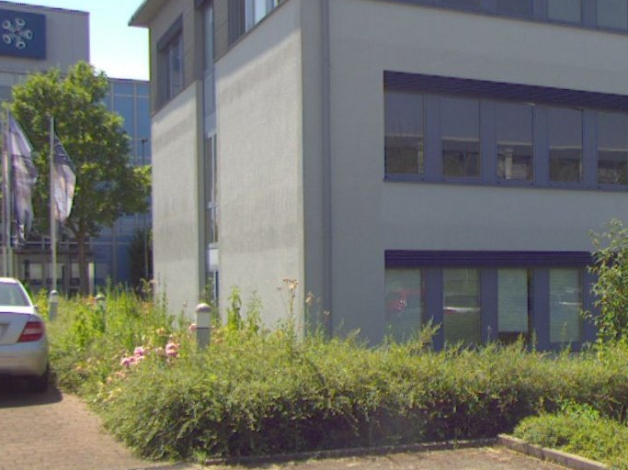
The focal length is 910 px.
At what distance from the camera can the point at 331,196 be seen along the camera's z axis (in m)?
16.3

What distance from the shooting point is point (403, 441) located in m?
7.75

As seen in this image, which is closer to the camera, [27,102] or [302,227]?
[302,227]

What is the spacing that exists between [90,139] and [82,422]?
103ft

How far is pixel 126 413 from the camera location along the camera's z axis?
802cm

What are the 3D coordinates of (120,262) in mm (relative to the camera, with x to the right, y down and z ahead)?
(-10266, 1492, 49790)

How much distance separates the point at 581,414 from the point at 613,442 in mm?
960

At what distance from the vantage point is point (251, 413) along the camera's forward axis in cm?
732

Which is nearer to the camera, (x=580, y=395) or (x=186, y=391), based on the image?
(x=186, y=391)

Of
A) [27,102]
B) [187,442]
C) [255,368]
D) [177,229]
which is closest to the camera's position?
[187,442]

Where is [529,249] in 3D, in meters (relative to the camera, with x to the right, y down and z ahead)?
(4.29, 0.28, 17.89)

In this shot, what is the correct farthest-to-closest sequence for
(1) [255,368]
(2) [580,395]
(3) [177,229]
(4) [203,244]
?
1. (3) [177,229]
2. (4) [203,244]
3. (2) [580,395]
4. (1) [255,368]

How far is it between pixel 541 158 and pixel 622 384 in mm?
9755

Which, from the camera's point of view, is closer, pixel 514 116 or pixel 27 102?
pixel 514 116

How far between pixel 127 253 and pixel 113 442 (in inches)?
1683

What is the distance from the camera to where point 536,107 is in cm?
1830

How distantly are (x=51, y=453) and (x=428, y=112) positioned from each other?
37.6 ft

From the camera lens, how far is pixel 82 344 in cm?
1163

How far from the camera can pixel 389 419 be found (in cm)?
803

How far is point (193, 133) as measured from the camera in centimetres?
2372

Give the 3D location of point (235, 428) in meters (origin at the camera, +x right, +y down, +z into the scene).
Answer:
(-0.62, 1.49, 7.27)

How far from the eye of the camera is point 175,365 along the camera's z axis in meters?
9.01

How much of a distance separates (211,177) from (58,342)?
10286mm
